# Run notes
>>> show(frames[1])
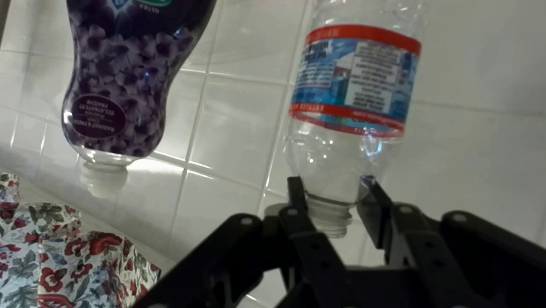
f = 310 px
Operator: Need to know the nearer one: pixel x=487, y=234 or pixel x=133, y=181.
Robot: pixel x=487, y=234
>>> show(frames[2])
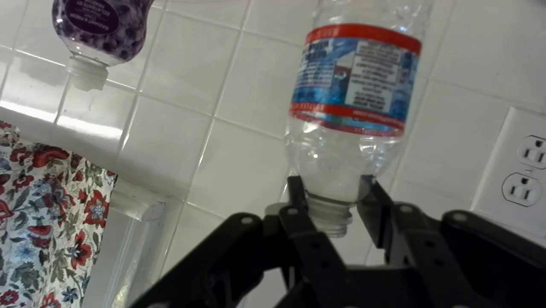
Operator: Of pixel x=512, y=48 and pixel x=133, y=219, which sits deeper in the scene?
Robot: pixel x=133, y=219
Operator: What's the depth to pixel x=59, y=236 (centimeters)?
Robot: 37.4 centimetres
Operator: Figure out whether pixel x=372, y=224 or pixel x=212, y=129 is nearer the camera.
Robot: pixel x=372, y=224
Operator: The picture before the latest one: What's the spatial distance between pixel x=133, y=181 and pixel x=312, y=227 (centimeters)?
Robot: 37.1 centimetres
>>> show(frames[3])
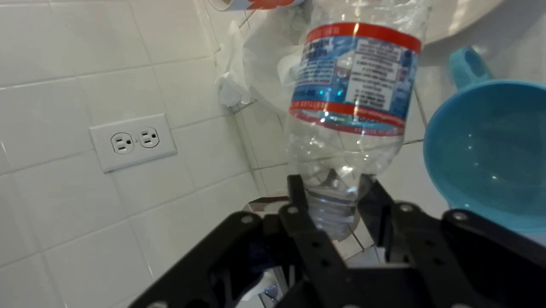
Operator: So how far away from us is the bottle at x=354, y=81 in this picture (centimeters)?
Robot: 13.6 centimetres
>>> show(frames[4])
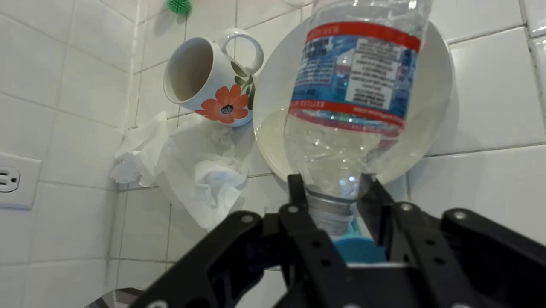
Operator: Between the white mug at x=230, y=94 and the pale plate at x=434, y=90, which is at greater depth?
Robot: the white mug
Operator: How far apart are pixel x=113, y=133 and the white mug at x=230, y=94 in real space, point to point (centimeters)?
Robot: 30.0 centimetres
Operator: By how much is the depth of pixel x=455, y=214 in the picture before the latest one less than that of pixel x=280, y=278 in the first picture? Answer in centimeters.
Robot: 18.4 centimetres
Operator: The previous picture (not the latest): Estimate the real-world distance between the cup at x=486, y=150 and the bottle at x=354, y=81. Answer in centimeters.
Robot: 16.2 centimetres
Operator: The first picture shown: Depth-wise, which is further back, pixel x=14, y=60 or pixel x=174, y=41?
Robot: pixel x=14, y=60
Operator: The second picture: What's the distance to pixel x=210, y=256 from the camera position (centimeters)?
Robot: 9.8 centimetres
